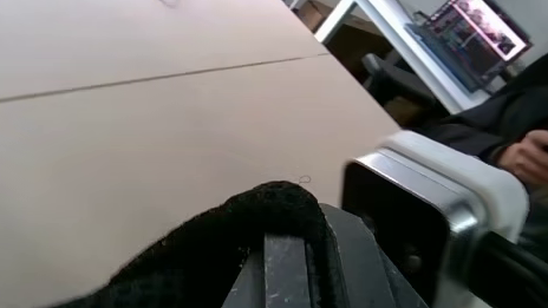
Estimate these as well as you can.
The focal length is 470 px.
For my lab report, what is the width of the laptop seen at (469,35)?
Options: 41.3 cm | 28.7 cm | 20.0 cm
28.7 cm
